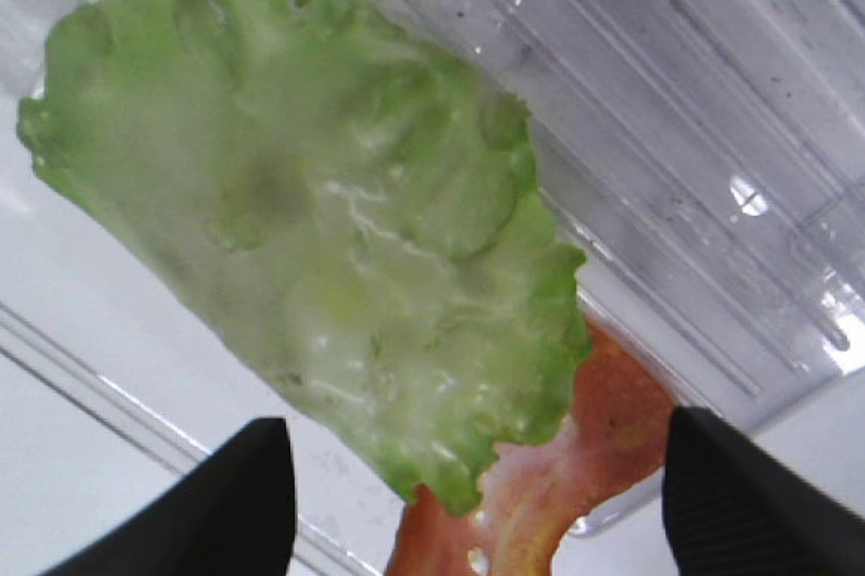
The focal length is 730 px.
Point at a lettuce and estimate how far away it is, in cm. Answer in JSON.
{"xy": [314, 231], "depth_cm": 12.7}
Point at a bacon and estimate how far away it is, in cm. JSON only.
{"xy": [506, 544], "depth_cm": 17.7}
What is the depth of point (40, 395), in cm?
20.2
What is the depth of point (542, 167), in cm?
15.3
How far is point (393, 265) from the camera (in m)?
0.13
